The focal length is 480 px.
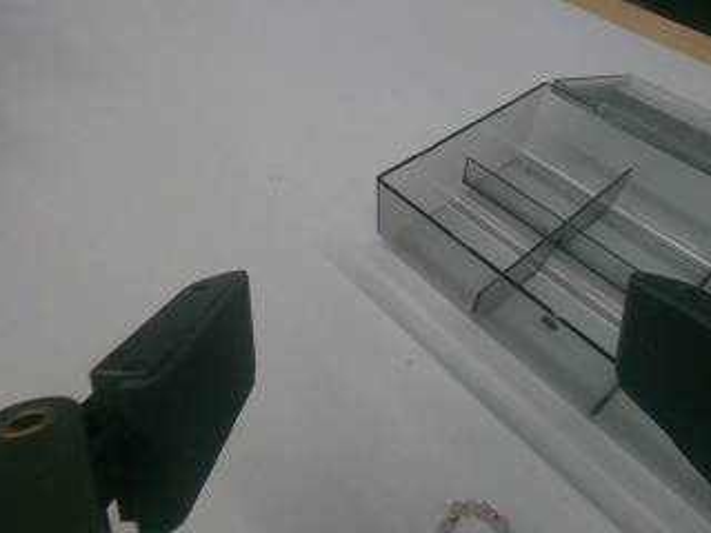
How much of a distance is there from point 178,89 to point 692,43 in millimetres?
384

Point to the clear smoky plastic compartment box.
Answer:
(623, 234)

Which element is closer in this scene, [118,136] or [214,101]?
[118,136]

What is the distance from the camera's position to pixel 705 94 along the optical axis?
317 millimetres

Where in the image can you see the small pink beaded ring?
(474, 518)

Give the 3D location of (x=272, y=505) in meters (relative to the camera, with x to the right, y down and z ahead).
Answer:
(-0.028, 0.082, 0.165)

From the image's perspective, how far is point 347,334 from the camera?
0.676 feet

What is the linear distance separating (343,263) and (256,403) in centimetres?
7.6

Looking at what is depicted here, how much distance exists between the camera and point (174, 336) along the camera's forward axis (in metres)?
0.073

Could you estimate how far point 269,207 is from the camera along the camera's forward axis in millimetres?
254

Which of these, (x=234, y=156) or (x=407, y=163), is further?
(x=234, y=156)

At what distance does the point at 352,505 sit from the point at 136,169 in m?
0.211

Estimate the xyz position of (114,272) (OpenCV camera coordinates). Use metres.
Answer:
(-0.111, 0.003, 0.228)

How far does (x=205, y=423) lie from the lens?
0.078 metres

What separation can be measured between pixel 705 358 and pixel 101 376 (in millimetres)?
89

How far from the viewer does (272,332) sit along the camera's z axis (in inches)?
8.18

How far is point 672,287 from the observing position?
8.4 centimetres

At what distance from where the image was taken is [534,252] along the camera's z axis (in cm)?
20.1

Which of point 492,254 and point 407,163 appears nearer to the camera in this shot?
point 407,163
